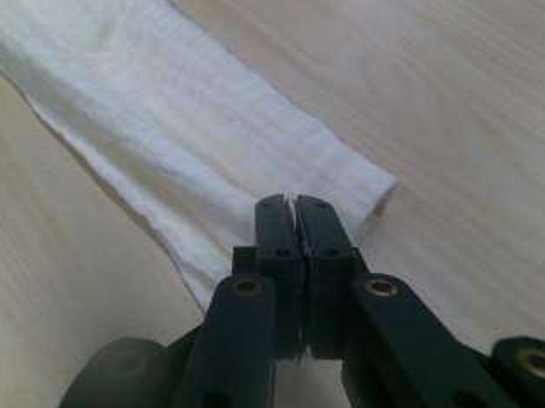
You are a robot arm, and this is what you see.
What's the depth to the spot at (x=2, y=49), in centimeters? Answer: 16.7 centimetres
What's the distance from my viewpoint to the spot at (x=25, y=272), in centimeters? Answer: 12.5 centimetres
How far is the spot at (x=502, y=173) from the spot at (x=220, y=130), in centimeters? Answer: 10.6 centimetres
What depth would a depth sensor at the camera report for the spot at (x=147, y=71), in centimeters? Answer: 15.7 centimetres
